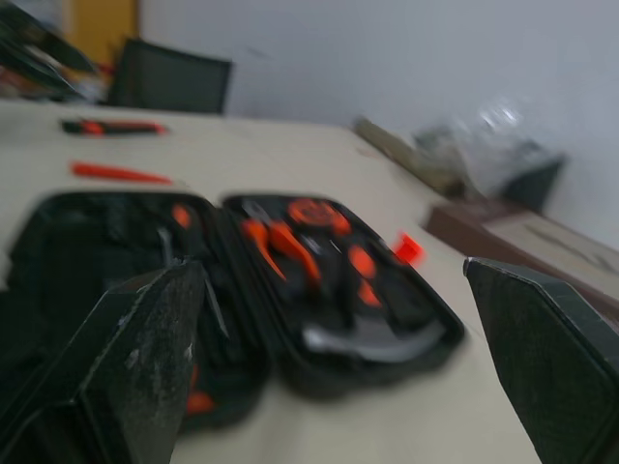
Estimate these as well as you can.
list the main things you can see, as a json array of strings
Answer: ["open black tool case", "orange-handled tools", "pale table", "brown box", "clear plastic", "dark chair back", "gripper fingers", "light wall"]
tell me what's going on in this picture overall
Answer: an open black tool case lies on a pale table, with orange and black tools fitted inside it. a few other items are scattered around it, including a brown box and some clear plastic by the wall. two dark gripper fingers reach in from the bottom corners.
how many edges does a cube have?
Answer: a cube has 12 edges.
Please tell me the depth of the surface at <562, 445> as seen from the camera.
Answer: 6.3 centimetres
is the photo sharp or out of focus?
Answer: out of focus, quite blurry
